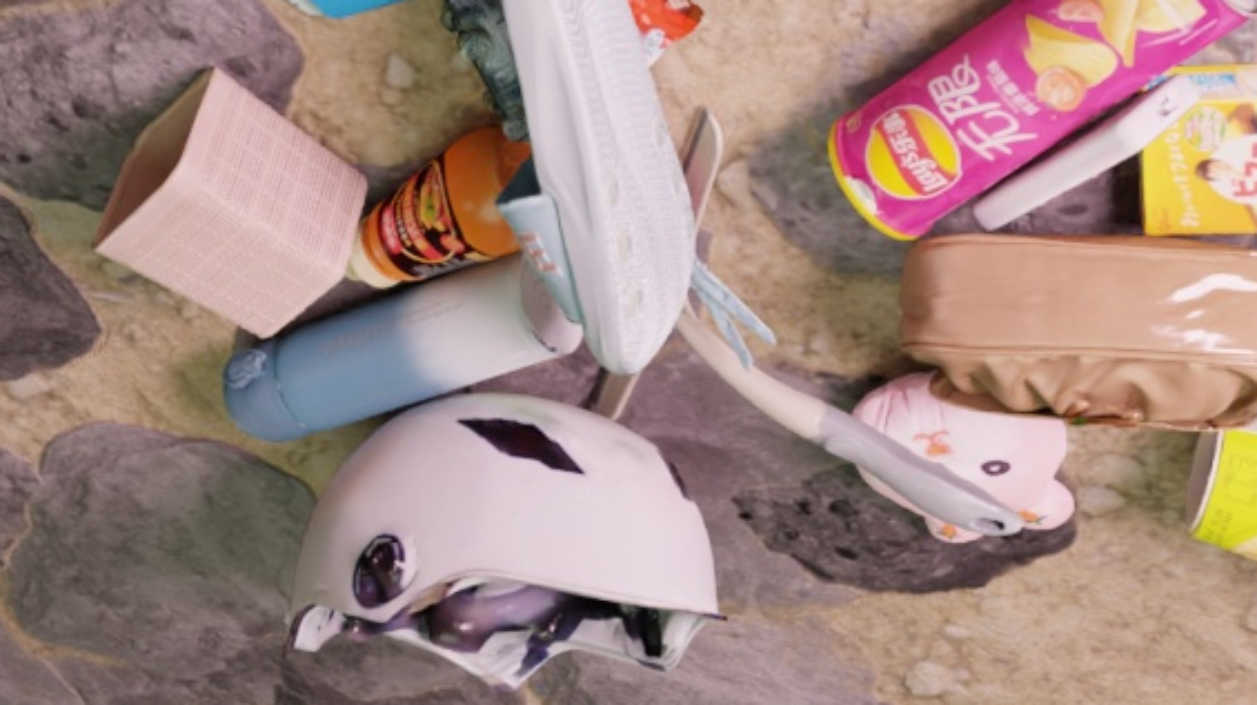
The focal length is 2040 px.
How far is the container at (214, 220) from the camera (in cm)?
109.4
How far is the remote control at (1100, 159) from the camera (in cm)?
98.2
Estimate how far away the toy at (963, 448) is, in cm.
116.4
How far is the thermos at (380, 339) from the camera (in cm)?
116.2
